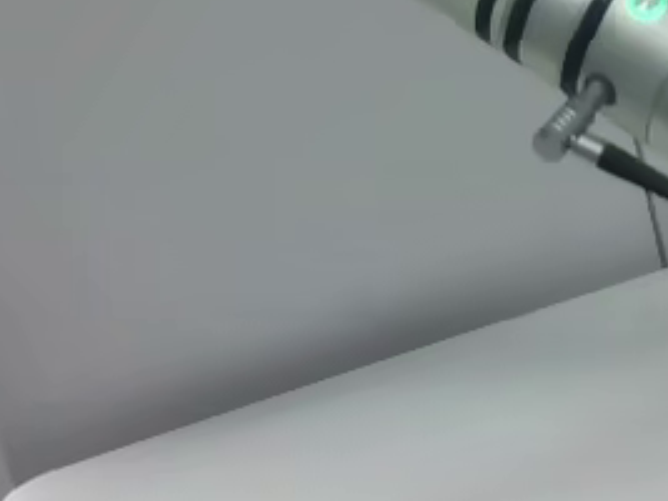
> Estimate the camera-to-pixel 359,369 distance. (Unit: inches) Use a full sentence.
The estimated depth of pixel 359,369 from the camera is 35.0 inches.
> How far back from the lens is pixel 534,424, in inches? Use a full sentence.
The camera is separated from pixel 534,424 by 28.3 inches.
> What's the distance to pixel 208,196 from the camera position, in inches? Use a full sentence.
Pixel 208,196 sits 34.5 inches from the camera.
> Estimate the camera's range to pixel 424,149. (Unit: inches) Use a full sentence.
Pixel 424,149 has a depth from the camera of 35.2 inches.
